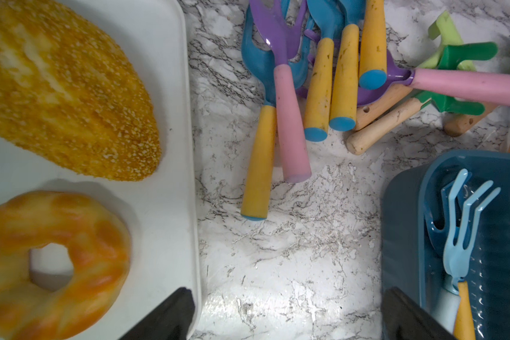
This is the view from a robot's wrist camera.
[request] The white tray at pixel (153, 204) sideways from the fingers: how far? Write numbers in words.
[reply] Twelve centimetres left.
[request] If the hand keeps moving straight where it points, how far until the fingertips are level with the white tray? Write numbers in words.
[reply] Nine centimetres.
